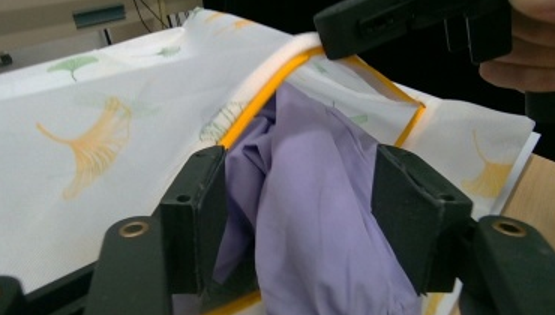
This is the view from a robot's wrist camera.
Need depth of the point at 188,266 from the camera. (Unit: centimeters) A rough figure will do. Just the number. 7
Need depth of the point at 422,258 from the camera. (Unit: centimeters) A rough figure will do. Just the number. 8
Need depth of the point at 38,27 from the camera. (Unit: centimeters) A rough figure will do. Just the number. 115
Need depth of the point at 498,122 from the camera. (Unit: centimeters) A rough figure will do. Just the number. 33
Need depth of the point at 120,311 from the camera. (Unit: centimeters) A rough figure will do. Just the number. 5
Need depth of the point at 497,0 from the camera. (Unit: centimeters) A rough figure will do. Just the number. 14
